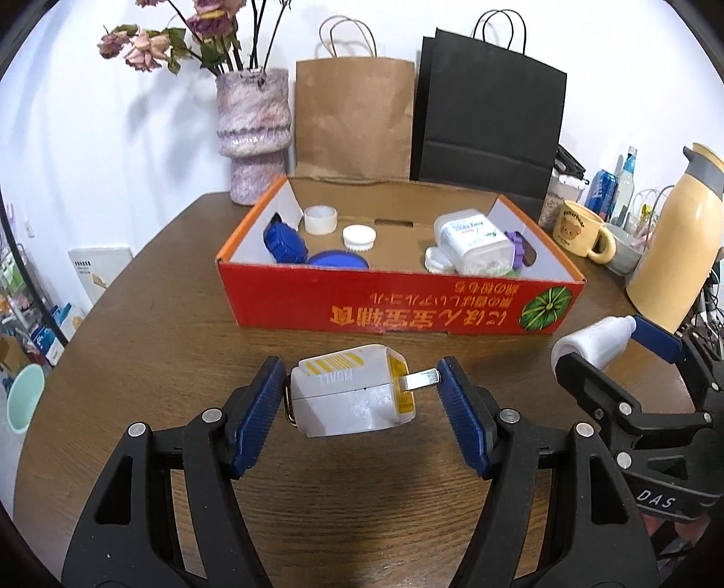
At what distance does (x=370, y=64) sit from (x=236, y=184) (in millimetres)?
303

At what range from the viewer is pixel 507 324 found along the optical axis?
229 mm

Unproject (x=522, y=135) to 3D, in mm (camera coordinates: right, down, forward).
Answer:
(270, -251, 355)

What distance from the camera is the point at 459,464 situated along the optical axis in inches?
5.81

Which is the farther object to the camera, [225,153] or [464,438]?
[225,153]

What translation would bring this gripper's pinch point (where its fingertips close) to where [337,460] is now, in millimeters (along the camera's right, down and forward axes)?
(-14, 73, 19)

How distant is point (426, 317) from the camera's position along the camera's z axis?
8.71 inches

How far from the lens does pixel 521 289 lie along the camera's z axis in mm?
201

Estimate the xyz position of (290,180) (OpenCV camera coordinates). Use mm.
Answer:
(-97, -149, 363)

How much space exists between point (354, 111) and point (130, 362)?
457 mm

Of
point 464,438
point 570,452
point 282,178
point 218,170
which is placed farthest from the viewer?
point 218,170

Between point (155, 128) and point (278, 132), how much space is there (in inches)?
13.66

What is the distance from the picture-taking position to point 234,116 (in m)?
0.33

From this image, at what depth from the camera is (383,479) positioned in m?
0.14

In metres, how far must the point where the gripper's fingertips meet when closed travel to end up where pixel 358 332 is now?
0.10

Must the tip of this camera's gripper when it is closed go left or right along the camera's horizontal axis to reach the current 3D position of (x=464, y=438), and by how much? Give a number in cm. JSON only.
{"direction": "right", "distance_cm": 3.3}

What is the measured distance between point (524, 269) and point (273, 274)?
277mm

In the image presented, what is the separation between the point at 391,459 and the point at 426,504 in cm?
3.9

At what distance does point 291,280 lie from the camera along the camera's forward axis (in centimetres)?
19.5

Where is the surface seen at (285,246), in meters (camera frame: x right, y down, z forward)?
(-0.075, -0.041, 0.274)

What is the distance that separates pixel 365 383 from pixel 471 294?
0.14 meters

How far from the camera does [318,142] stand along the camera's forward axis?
43.0 cm

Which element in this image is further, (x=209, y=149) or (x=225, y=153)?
(x=209, y=149)

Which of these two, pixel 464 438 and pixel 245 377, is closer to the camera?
pixel 464 438

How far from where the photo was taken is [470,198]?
37.7 cm

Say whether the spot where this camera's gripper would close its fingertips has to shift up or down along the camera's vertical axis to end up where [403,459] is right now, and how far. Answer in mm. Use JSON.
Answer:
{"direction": "down", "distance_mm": 75}

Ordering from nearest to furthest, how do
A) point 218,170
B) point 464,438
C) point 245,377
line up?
1. point 464,438
2. point 245,377
3. point 218,170
